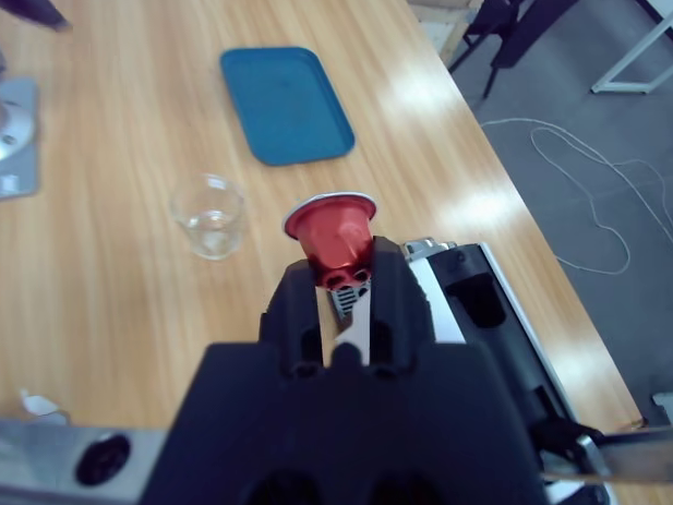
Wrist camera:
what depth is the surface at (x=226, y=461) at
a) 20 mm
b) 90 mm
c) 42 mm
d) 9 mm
c
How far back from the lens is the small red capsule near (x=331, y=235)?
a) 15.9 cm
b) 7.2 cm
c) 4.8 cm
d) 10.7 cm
d
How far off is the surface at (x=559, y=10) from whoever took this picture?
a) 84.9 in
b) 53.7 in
b
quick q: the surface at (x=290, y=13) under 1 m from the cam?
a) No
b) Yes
b
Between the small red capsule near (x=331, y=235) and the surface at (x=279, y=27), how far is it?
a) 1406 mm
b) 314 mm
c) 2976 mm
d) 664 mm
d
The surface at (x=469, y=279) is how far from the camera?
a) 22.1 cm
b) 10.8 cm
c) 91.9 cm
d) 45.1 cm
a
